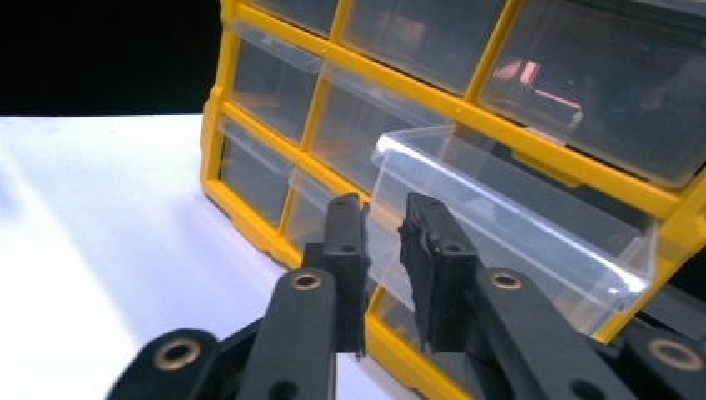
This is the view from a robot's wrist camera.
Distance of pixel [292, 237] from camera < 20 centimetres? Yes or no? no
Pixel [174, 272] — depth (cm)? Pixel [174, 272] sits about 31.9 centimetres away.
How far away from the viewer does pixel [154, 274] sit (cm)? I'd estimate 31.0 centimetres.
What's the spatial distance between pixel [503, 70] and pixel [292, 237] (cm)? Around 23.6 centimetres, point to point.
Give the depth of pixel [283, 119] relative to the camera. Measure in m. Depth: 0.332 metres.
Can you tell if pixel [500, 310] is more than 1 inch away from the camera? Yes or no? yes
